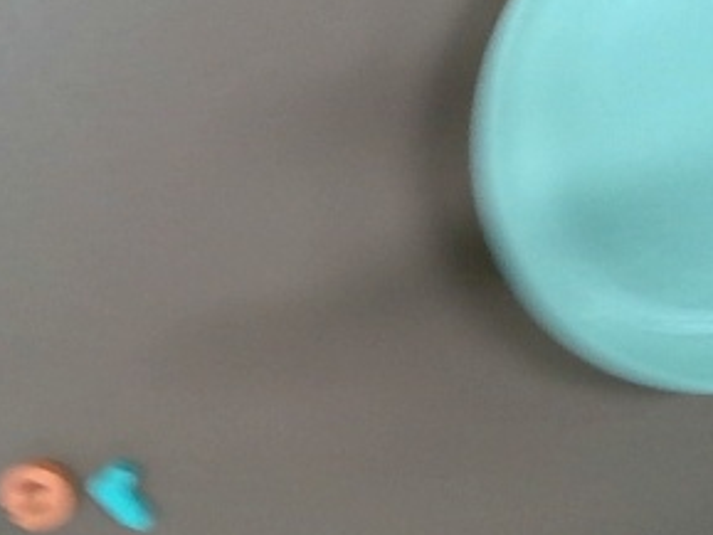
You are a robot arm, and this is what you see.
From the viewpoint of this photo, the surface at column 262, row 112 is 0.342 m away.
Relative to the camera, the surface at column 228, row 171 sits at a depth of 0.346 m.
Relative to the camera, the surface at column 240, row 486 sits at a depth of 0.380 m.
